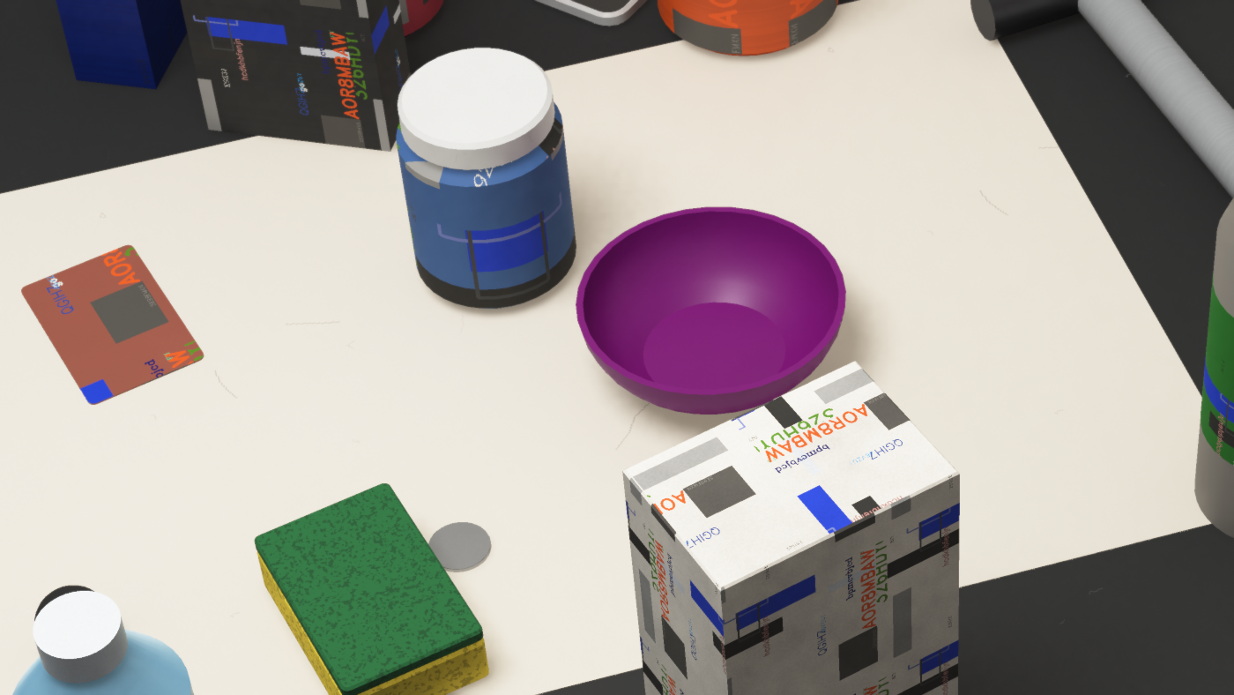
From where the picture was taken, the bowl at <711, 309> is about 4 feet away.
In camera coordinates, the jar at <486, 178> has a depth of 4 feet.
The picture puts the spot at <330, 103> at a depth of 5 feet.
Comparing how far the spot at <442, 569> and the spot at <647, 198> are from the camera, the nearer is the spot at <442, 569>.
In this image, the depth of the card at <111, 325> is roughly 4 feet.
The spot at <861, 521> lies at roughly 3 feet from the camera.
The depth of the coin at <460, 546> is 4 feet.
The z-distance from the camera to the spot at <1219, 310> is 4 feet.
